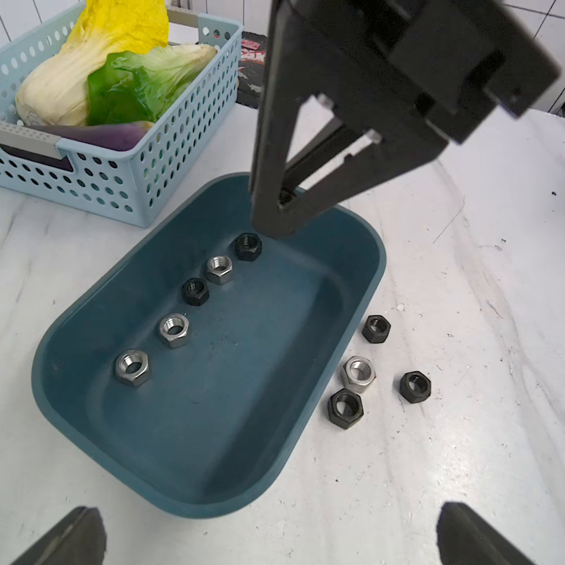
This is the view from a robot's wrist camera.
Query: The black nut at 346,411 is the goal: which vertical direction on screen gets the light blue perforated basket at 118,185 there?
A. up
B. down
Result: B. down
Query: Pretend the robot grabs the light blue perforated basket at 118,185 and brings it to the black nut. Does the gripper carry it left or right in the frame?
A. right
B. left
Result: A. right
